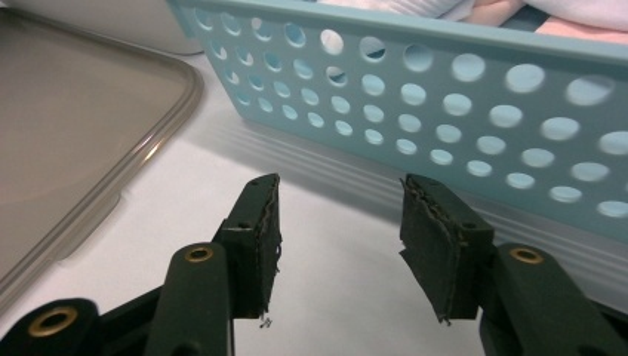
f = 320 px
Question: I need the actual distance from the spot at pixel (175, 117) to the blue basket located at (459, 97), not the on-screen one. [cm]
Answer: 16.7 cm.

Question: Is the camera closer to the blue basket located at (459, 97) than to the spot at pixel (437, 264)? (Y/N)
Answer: N.

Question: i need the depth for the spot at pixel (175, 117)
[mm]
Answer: 202 mm.

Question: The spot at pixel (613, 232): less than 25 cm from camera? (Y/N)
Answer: Y.

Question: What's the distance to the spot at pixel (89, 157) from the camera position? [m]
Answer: 0.195 m.

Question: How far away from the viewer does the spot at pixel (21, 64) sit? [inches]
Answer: 10.5 in.

